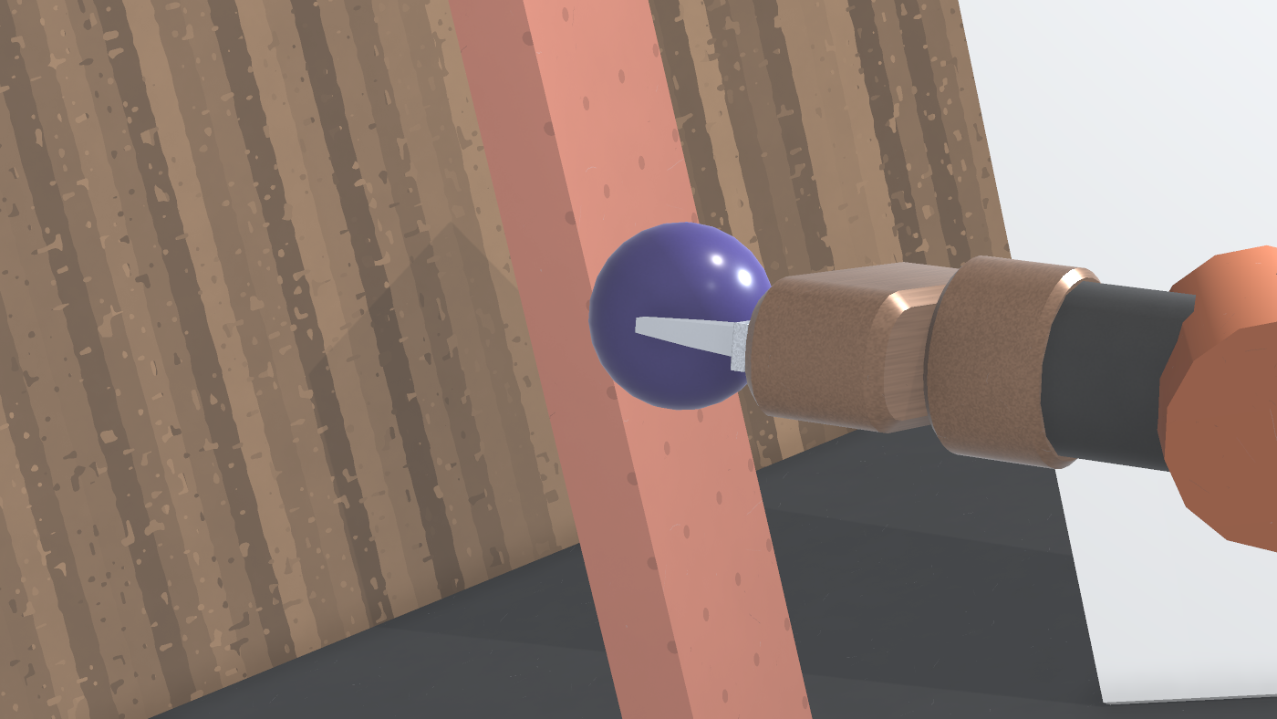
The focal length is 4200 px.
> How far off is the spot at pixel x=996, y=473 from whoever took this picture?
4.09 m
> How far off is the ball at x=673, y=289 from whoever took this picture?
1.46 m
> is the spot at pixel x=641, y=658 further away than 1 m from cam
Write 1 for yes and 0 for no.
1
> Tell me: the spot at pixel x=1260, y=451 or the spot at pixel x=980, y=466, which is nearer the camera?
the spot at pixel x=1260, y=451
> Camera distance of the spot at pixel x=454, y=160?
4.04 m
